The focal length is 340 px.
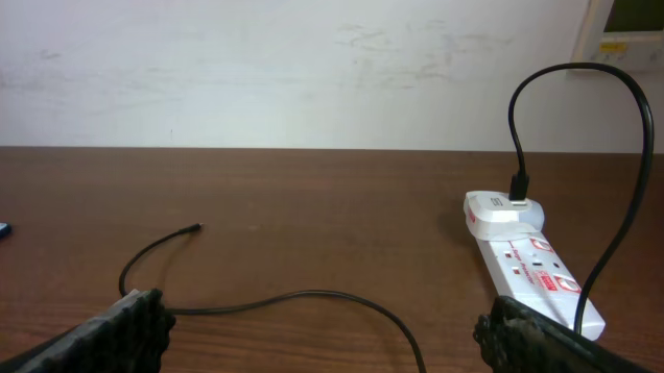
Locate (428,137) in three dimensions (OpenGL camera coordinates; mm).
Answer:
(173, 89, -608)

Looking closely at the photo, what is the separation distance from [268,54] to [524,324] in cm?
56.4

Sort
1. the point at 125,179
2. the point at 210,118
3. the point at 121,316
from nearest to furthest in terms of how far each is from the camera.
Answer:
1. the point at 121,316
2. the point at 125,179
3. the point at 210,118

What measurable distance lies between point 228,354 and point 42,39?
0.649 metres

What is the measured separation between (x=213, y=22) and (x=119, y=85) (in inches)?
8.67

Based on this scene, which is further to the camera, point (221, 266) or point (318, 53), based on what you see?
point (318, 53)

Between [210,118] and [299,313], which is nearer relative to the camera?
[299,313]

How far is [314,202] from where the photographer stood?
18.45 inches

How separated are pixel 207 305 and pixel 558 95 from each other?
0.605 m

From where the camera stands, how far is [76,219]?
17.47 inches

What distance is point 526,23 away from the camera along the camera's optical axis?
509 millimetres

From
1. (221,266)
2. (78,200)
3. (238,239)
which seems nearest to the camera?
(221,266)

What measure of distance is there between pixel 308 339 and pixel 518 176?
254mm

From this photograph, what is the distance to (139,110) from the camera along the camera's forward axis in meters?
0.626

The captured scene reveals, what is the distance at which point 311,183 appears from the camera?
1.699ft

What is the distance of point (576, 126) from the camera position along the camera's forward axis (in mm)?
578

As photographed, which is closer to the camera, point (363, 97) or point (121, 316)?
point (121, 316)

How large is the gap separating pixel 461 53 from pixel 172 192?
0.497m

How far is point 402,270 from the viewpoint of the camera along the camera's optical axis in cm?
35.0

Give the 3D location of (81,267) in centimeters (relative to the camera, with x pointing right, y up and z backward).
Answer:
(-27.1, -8.8, -36.2)

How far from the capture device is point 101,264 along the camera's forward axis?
1.202 feet

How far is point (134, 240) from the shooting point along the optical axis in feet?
1.321

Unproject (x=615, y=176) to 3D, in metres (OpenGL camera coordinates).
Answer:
(0.437, 0.015, -0.521)
